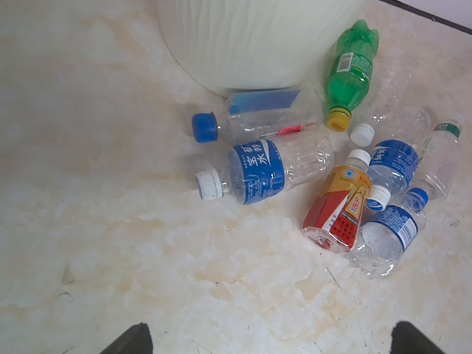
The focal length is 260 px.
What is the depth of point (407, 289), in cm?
38.0
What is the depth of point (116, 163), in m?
0.279
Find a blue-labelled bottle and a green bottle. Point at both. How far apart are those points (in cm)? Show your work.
Blue-labelled bottle: at (276, 163), depth: about 27.7 cm
Green bottle: at (347, 86), depth: about 36.0 cm
Difference in the image plane: about 14.9 cm
Depth difference = 36.0 - 27.7 = 8.3 cm
Straight-line distance = sqrt(difference in the image plane^2 + depth difference^2) = sqrt(14.9^2 + 8.3^2) = 17.1 cm
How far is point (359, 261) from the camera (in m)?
0.324
